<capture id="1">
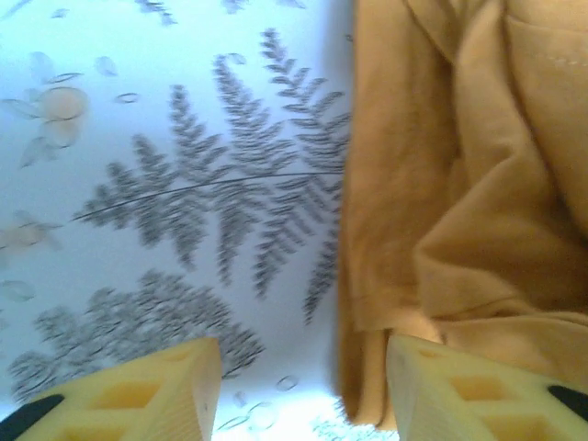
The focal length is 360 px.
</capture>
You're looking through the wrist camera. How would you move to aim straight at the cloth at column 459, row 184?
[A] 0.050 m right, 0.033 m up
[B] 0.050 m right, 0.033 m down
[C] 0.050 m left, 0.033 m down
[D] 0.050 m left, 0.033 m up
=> [A] 0.050 m right, 0.033 m up
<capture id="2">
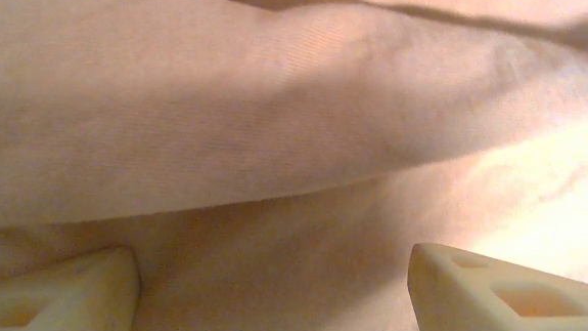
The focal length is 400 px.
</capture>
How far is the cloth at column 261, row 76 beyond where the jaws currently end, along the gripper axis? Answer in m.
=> 0.010 m
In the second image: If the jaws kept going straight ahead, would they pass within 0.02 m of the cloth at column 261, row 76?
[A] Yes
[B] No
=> [B] No
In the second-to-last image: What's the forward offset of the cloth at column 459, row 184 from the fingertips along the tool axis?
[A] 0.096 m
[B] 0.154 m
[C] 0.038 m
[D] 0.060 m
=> [C] 0.038 m
